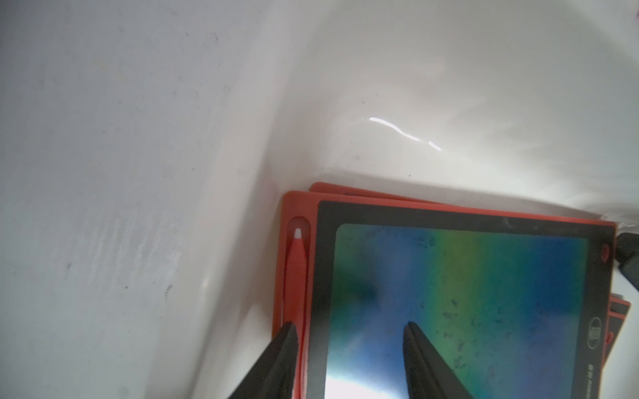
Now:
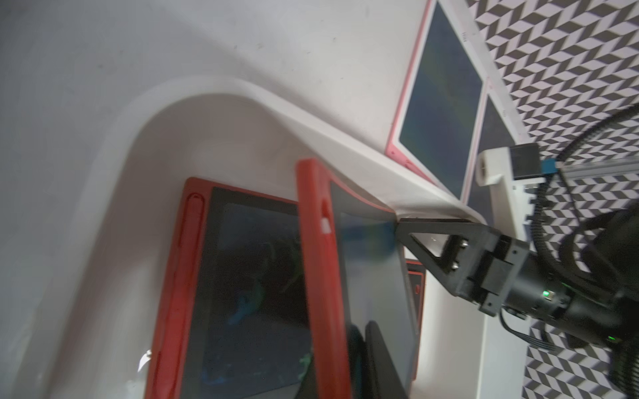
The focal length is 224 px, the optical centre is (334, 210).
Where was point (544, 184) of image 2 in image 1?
moved
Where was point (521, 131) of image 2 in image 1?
out of view
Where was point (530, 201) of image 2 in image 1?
moved
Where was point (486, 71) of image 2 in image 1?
out of view
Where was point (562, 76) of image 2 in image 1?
out of view
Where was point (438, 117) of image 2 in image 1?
out of view
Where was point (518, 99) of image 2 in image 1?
out of view
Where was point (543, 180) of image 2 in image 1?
moved
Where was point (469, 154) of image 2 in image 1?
out of view
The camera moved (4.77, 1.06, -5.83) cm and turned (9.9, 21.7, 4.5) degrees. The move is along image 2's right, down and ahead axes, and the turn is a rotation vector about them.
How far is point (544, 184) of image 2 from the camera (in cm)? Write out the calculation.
Same point in image 1: it moved, so can't triangulate
Estimated depth ≈ 20.2 cm
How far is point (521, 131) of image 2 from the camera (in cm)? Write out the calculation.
Same point in image 1: out of view, so can't triangulate
Estimated depth ≈ 57.7 cm
